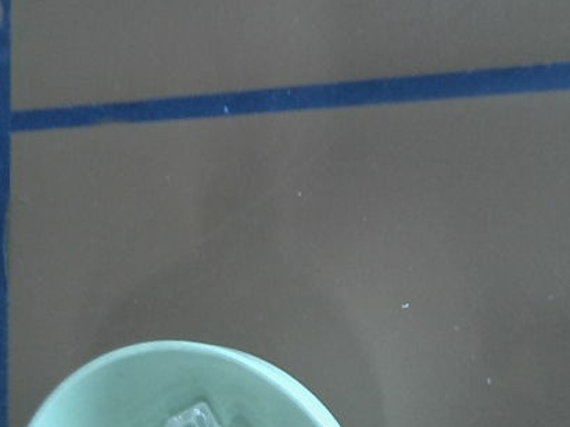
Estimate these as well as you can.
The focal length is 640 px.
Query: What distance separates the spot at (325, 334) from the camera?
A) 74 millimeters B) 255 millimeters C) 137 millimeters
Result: B)
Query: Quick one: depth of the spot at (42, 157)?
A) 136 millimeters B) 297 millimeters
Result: B)
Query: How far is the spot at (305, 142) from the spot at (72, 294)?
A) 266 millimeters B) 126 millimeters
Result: B)
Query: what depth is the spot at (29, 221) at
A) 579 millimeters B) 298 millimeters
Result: B)
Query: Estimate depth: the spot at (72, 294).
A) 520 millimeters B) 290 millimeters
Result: B)
